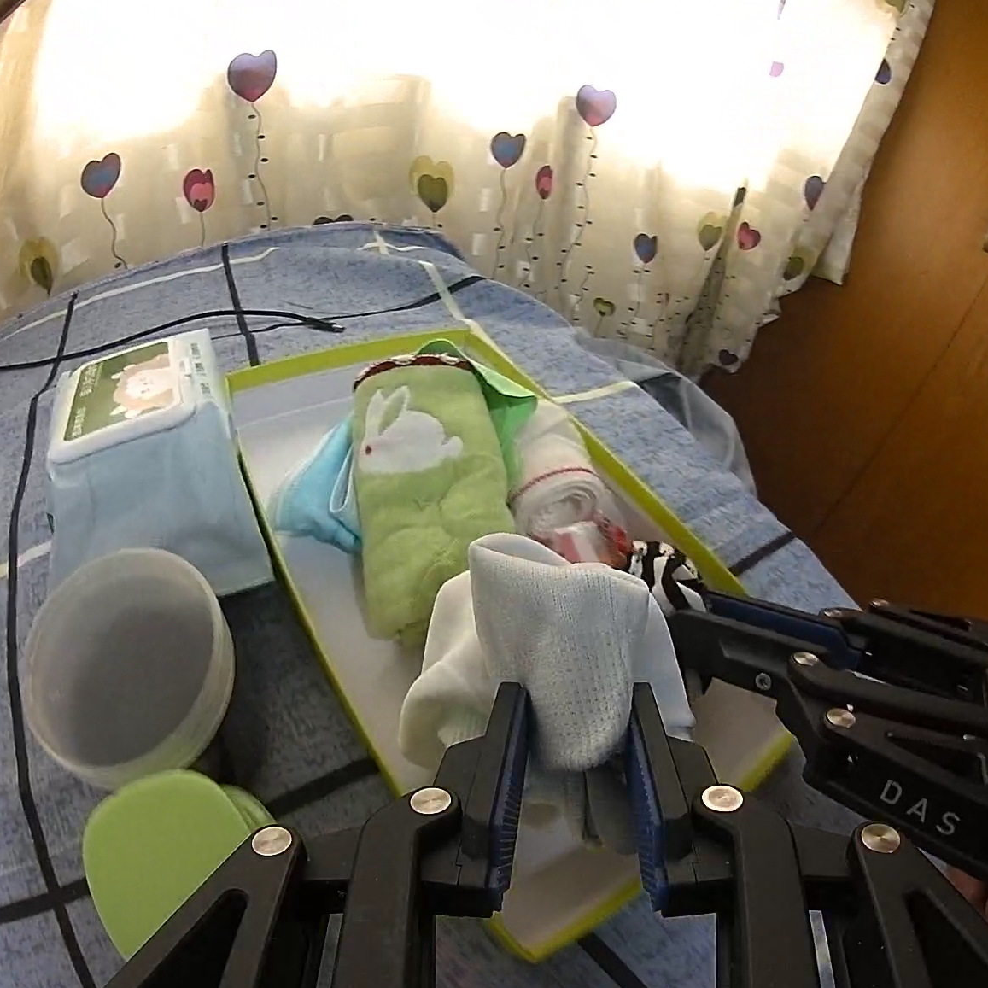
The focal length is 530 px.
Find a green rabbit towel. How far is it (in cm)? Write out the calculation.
Pixel: (432, 484)
Opposite edges: (358, 506), (506, 492)
Size in the image = √((506 - 358)² + (506 - 492)²) = 149 px
Physical size ≈ 5.6 cm
Distance from the camera = focal length · physical size / size in the image = 530 · 5.6 / 149 = 19.9 cm
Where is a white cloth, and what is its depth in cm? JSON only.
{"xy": [560, 492], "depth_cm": 19.7}
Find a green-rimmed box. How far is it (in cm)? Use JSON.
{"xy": [564, 889], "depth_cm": 14.7}
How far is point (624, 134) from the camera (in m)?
0.53
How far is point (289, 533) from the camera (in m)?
0.19
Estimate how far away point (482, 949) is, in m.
0.13
